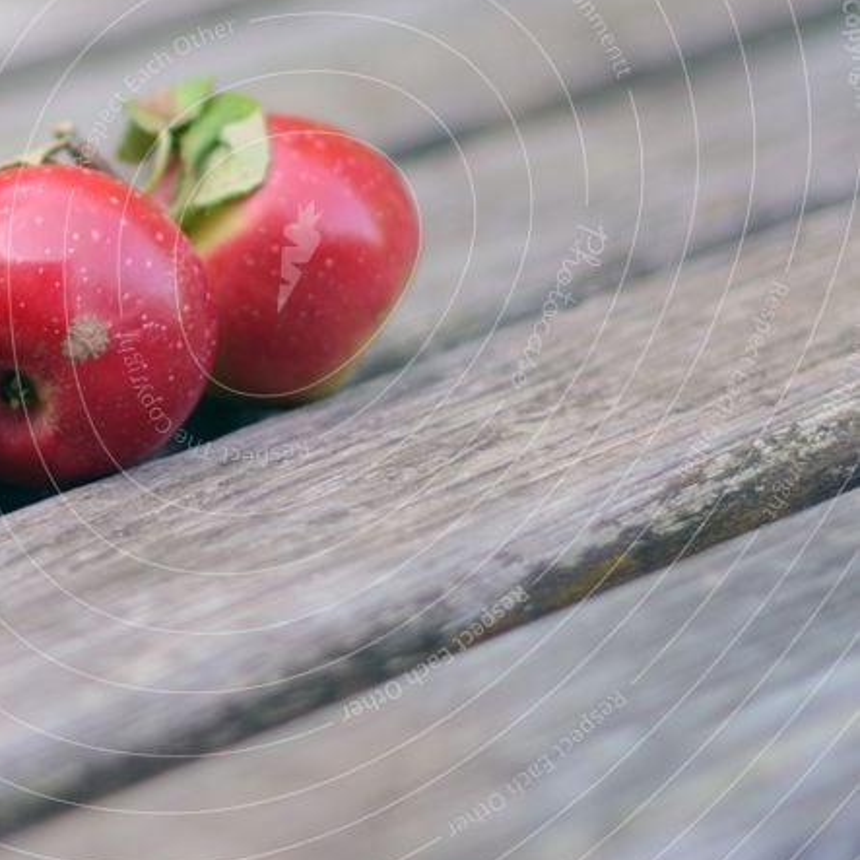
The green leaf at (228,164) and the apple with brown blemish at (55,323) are 6 cm apart.
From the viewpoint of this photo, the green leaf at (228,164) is 56 cm away.
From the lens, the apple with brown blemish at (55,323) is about 52 cm away.
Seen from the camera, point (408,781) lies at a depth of 48 cm.
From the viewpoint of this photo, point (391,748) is 49 cm away.
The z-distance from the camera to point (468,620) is 50 cm.
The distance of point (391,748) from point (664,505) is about 7 cm.
